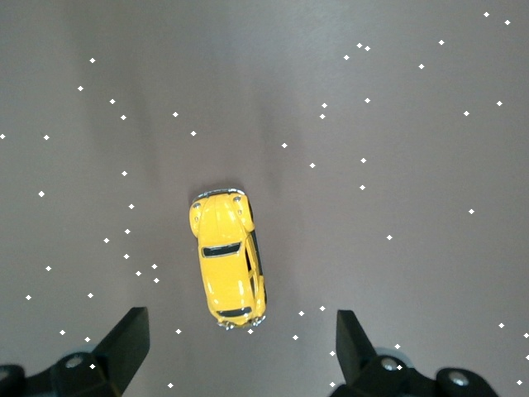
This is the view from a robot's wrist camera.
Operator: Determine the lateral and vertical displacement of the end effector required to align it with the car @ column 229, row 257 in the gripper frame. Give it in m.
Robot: 0.015 m to the left, 0.011 m up
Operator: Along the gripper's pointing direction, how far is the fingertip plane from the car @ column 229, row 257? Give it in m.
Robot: approx. 0.067 m
